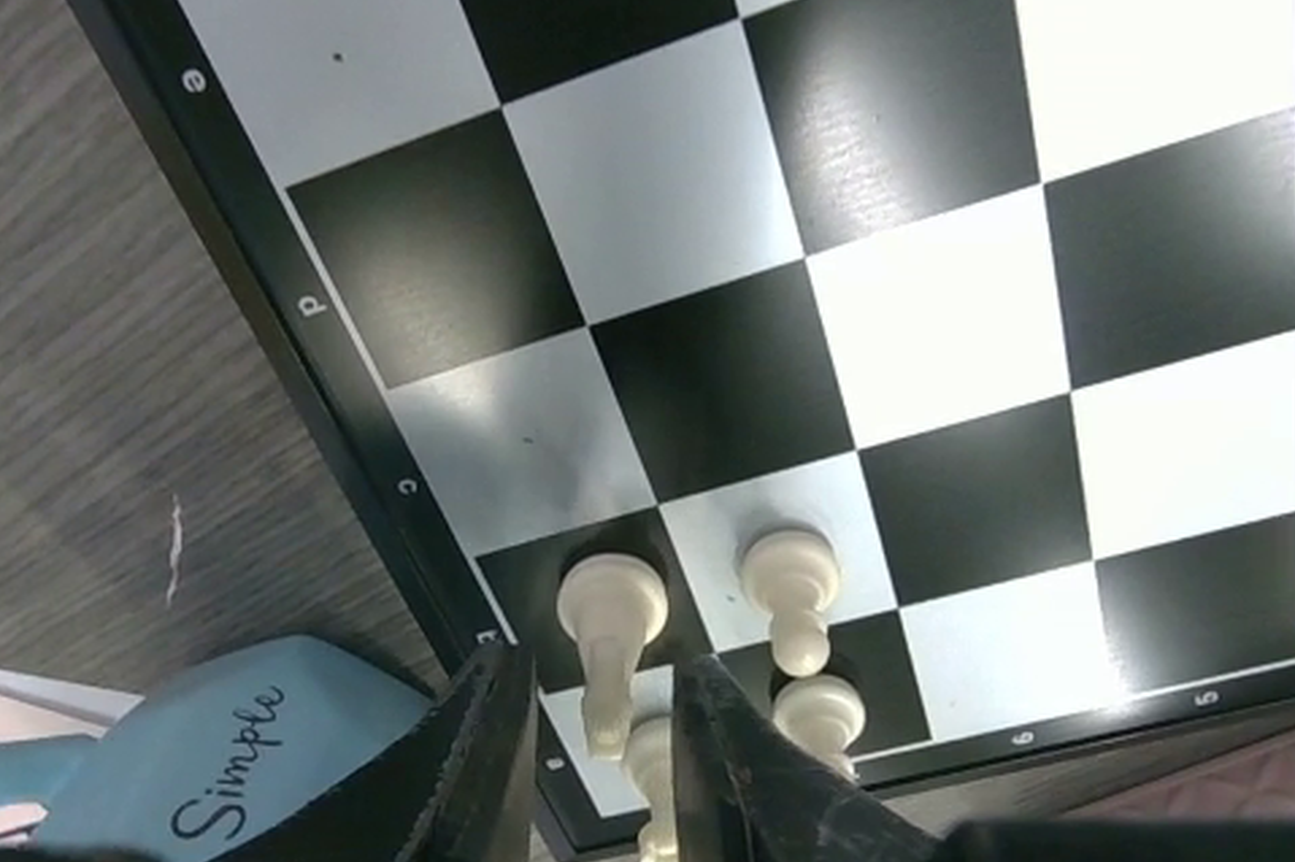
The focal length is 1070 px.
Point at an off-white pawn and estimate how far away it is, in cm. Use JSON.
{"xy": [612, 603], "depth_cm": 16.8}
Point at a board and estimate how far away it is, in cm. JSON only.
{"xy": [1009, 233], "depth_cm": 14.1}
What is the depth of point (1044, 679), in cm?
18.4
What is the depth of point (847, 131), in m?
0.134
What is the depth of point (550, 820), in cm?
20.8
